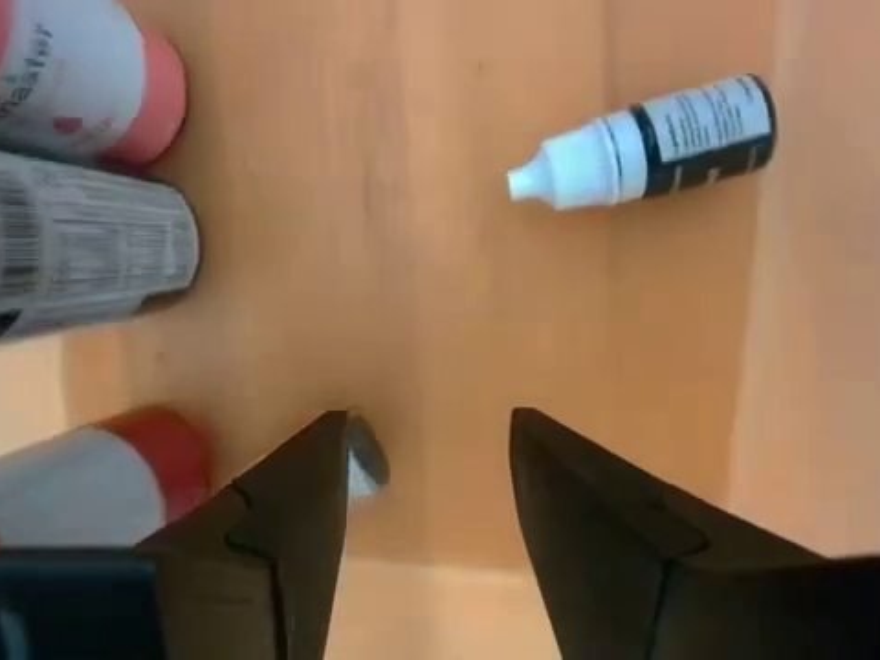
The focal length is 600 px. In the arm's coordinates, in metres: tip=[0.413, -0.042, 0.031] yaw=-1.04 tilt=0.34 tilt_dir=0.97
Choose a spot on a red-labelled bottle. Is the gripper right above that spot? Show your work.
Red-labelled bottle: at (43, 74)
Going straight down, the gripper lands at: (443, 409)
Error right in the picture ≈ -0.061 m
Error up in the picture ≈ 0.061 m
Picture right, in the arm's axes = (cos(yaw), sin(yaw)) = (cos(-1.04), sin(-1.04)) = (0.506, -0.862)
Picture up, in the arm's axes = (-sin(yaw), cos(yaw)) = (0.862, 0.506)
Move = error right × picture right + error up × picture up = -0.061 × (0.506, -0.862) + 0.061 × (0.862, 0.506) = (0.022, 0.083) m
New position = tip + move = (0.413, -0.042) + (0.022, 0.083) = (0.435, 0.041) m
Length of the move = √(0.022² + 0.083²) = 0.086 m
Lined up (within 0.02 m)? 0.086 ≥ 0.02, so no
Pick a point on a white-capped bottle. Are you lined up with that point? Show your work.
White-capped bottle: at (692, 138)
Going straight down, the gripper lands at: (443, 409)
Error right in the picture ≈ 0.047 m
Error up in the picture ≈ 0.055 m
Picture right, in the arm's axes = (cos(yaw), sin(yaw)) = (cos(-1.04), sin(-1.04)) = (0.506, -0.862)
Picture up, in the arm's axes = (-sin(yaw), cos(yaw)) = (0.862, 0.506)
Move = error right × picture right + error up × picture up = 0.047 × (0.506, -0.862) + 0.055 × (0.862, 0.506) = (0.071, -0.013) m
New position = tip + move = (0.413, -0.042) + (0.071, -0.013) = (0.484, -0.055) m
Length of the move = √(0.071² + (-0.013)²) = 0.072 m
Lined up (within 0.02 m)? 0.072 ≥ 0.02, so no
